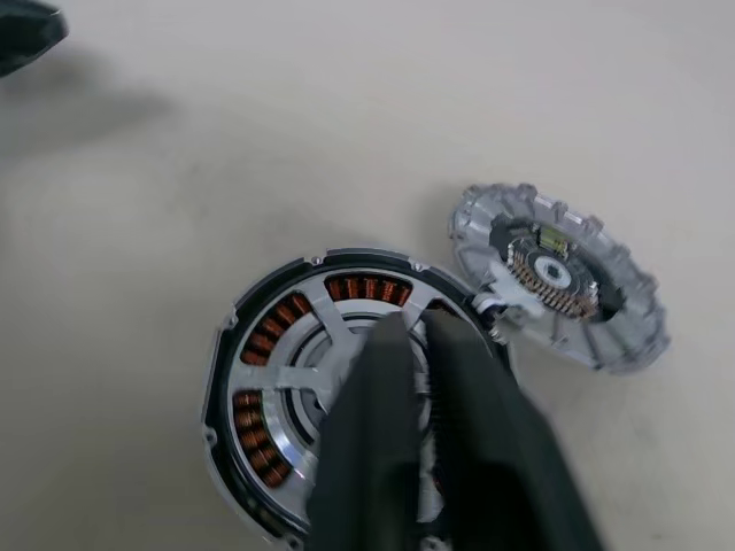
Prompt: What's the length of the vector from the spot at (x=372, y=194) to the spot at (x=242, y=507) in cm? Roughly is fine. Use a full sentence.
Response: The spot at (x=242, y=507) lies at a distance from the spot at (x=372, y=194) of about 13 cm.

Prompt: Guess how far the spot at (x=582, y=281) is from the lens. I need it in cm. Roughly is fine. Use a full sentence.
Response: The spot at (x=582, y=281) is at a depth of 18 cm.

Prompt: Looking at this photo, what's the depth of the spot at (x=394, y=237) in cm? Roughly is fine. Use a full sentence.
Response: The distance from the camera to the spot at (x=394, y=237) is 19 cm.

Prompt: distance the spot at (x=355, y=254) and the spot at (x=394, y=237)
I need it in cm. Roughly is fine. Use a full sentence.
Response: Between the spot at (x=355, y=254) and the spot at (x=394, y=237), the distance is 4 cm.

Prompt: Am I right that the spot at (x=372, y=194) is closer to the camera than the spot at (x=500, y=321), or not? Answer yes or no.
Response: no

